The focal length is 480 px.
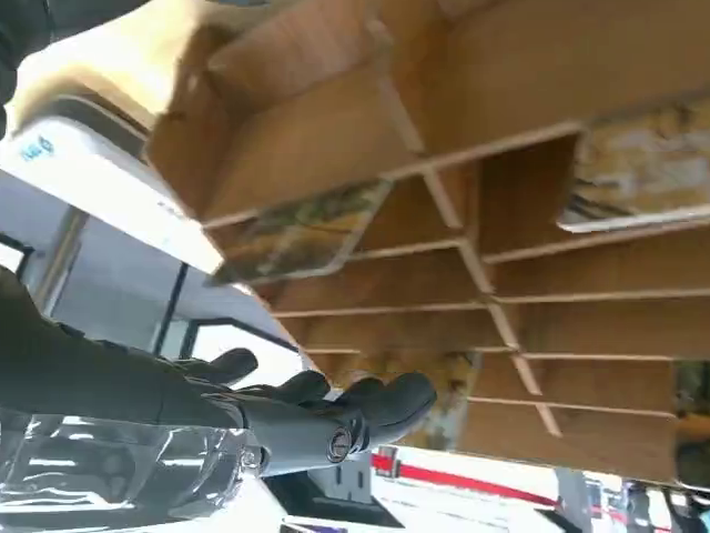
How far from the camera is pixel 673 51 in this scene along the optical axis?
0.101 meters

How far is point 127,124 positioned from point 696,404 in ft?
0.907

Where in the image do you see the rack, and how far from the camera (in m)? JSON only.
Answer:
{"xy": [557, 290], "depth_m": 0.141}

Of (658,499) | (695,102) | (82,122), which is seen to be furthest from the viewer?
(658,499)

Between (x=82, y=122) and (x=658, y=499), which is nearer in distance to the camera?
(x=82, y=122)

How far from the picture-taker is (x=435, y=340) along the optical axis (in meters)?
0.185

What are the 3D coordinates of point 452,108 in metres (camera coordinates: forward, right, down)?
(0.130, 0.026, -0.042)

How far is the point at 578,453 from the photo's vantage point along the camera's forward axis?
0.186 meters

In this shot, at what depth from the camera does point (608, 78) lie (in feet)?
0.351

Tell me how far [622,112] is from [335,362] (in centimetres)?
16.4

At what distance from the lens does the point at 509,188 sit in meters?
0.149

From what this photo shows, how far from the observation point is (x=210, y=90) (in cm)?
19.3

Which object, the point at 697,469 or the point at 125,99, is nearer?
the point at 697,469

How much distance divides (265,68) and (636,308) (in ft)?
0.499

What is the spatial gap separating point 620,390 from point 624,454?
0.102 ft

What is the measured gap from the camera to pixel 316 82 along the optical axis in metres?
0.183

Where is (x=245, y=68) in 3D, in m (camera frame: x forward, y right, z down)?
(0.185, -0.043, -0.078)

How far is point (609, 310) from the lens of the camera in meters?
0.155
